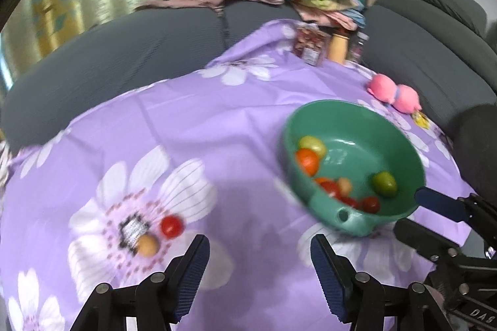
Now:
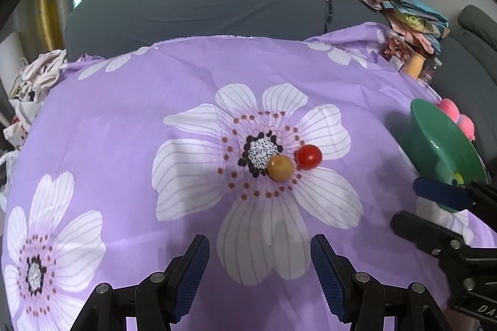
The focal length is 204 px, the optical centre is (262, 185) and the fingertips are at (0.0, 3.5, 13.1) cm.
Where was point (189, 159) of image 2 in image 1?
[86, 254]
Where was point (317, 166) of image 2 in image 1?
[183, 231]
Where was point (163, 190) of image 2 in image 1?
[77, 280]
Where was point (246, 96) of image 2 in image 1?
[119, 180]
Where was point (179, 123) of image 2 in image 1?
[76, 224]
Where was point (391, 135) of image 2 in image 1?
[264, 167]
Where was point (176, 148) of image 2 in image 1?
[77, 247]
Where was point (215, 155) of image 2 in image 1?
[102, 245]
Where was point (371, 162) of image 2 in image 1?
[241, 209]
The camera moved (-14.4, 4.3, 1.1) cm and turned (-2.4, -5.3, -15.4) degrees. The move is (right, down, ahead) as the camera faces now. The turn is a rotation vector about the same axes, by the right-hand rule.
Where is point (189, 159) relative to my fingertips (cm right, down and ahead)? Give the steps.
In image 1: (86, 254)
Lens distortion: too large to triangulate
Estimated depth ≈ 18.0 cm
Right of the camera ≈ -6.8 cm
Down from the camera ≈ -2.4 cm
Offset = (right, down, depth) - fingertips = (-6.8, -2.4, 18.0) - (0.0, 3.5, 13.1) = (-6.8, -5.9, 4.9) cm
If I closed now, would that point be between the fingertips? no
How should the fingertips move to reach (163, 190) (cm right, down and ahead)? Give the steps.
In image 1: (77, 280)
Lens distortion: too large to triangulate
Estimated depth ≈ 15.7 cm
Right of the camera ≈ -8.3 cm
Down from the camera ≈ 0.5 cm
Offset = (right, down, depth) - fingertips = (-8.3, 0.5, 15.7) - (0.0, 3.5, 13.1) = (-8.3, -3.0, 2.6) cm
If I closed now, would that point be between the fingertips? no
